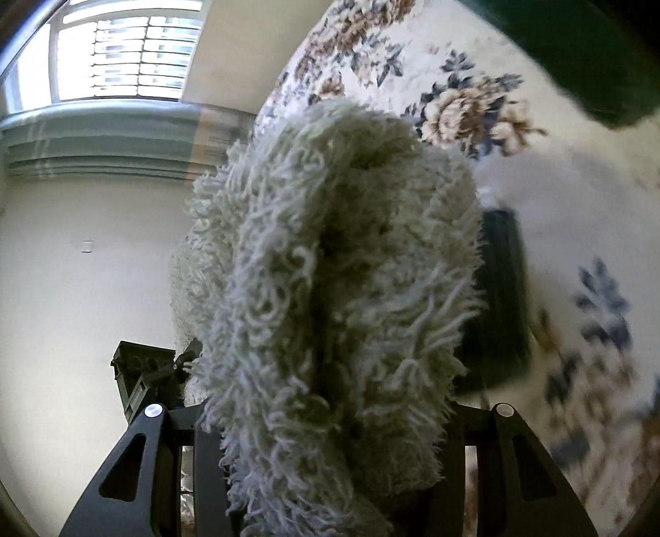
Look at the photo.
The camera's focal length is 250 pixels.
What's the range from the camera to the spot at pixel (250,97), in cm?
109.5
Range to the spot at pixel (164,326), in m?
1.452
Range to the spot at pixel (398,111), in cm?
26.8
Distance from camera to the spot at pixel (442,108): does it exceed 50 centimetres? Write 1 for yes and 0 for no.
0
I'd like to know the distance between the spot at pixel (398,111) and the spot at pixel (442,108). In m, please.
0.072
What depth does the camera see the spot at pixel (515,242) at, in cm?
16.0
